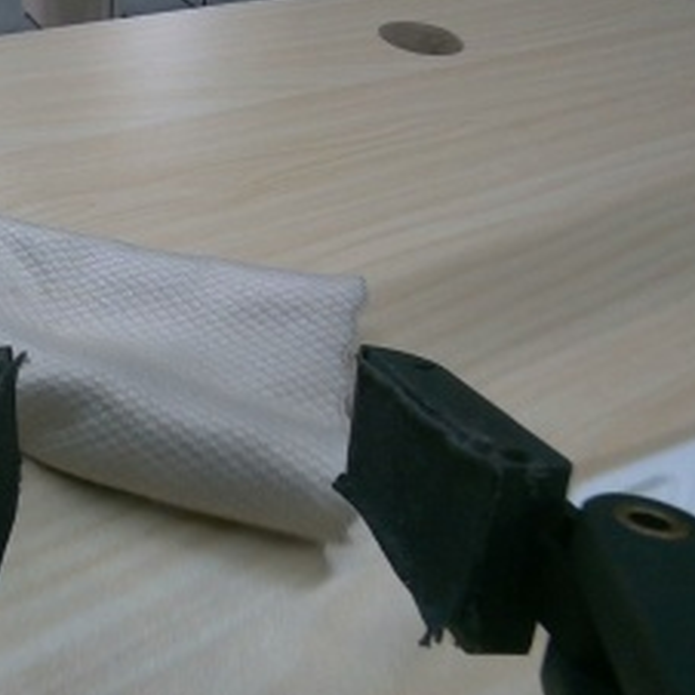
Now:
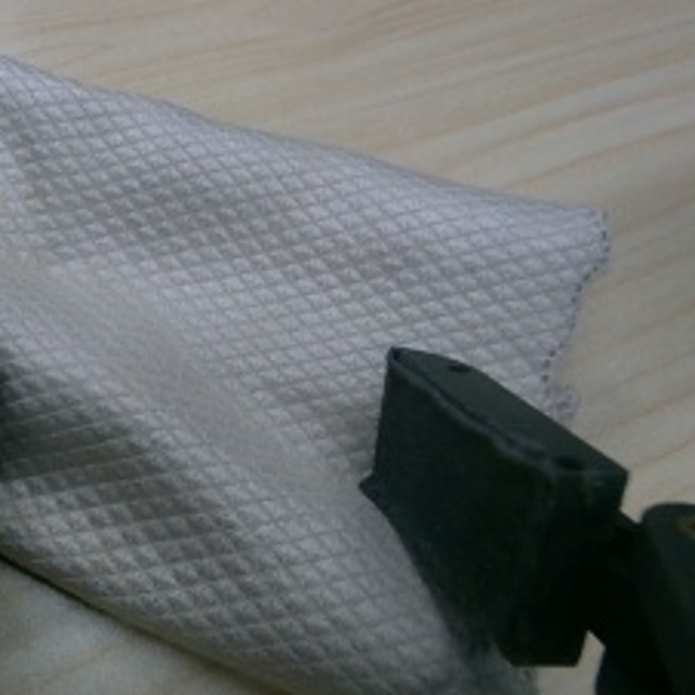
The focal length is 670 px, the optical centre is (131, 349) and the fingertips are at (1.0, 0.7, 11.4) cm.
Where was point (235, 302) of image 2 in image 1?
[168, 342]
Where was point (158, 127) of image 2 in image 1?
[113, 252]
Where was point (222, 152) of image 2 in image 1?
[151, 263]
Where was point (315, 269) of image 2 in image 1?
[212, 320]
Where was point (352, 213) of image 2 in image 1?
[228, 289]
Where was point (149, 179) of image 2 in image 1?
[111, 280]
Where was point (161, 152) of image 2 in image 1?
[117, 265]
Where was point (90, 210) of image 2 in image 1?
[78, 299]
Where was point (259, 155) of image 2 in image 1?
[172, 264]
